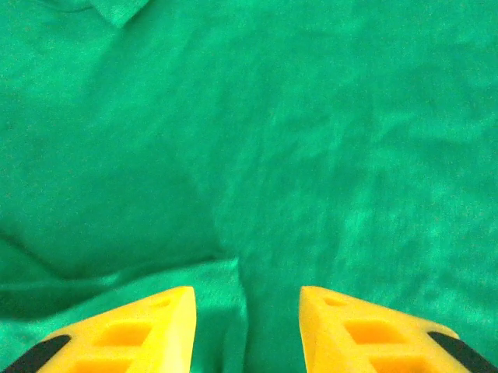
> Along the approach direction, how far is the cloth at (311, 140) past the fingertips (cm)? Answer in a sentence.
For the fingertips to be even with the cloth at (311, 140), the arm must advance 7.5 cm.
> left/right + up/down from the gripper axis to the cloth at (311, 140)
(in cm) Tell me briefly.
Move the gripper 3.2 cm right and 2.8 cm up.
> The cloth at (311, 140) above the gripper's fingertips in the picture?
Yes.
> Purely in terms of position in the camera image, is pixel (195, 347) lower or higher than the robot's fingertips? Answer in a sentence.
Pixel (195, 347) is lower in the camera image.
